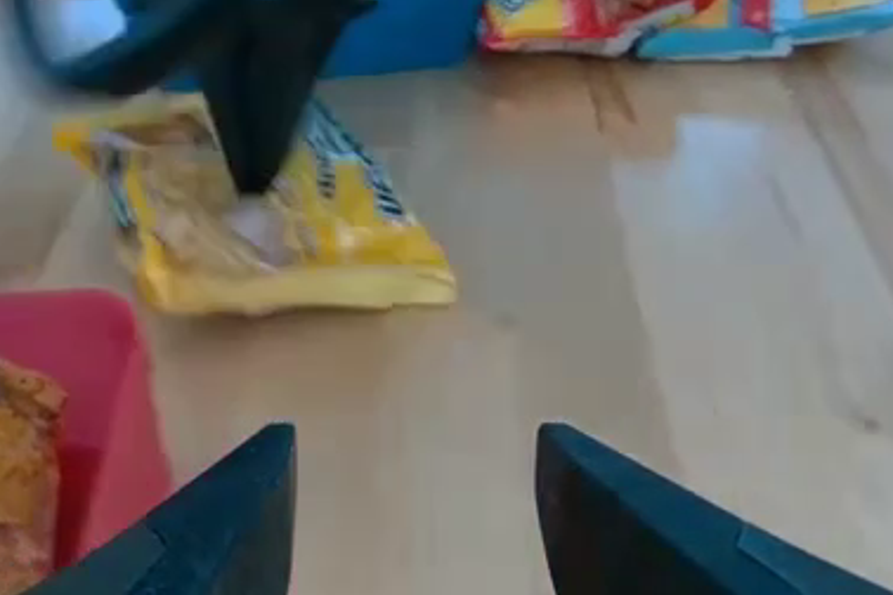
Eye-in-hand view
- distance left right from fingers to the red bin seen at (x=90, y=369) (centimeters)? A rough figure will do. Answer in a sentence.
- It comes to 9 centimeters to the left.
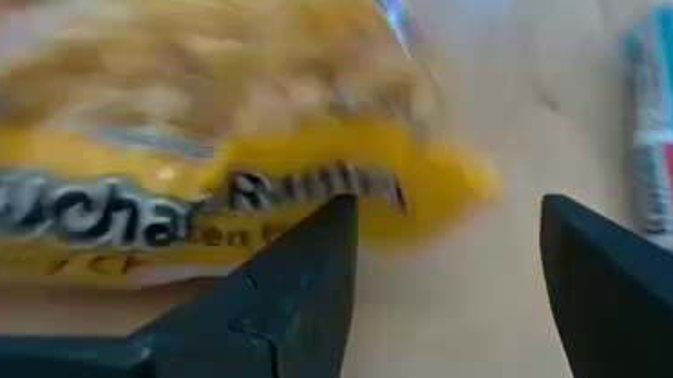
- distance left right from fingers to the blurred yellow Maruchan packet seen at (x=96, y=71) (centimeters)? A rough figure will do. Answer in a sentence.
- It comes to 6 centimeters to the left.
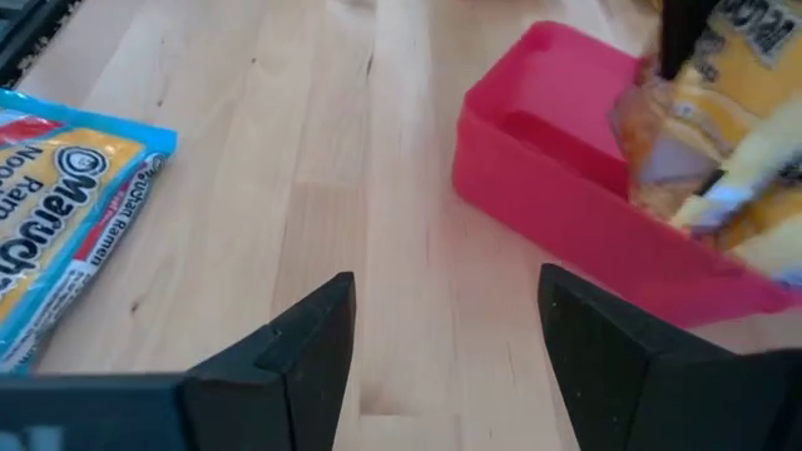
- distance left right from fingers to the red bin seen at (x=552, y=202) (centimeters)? A rough figure will do. Answer in a sentence.
- It comes to 7 centimeters to the right.
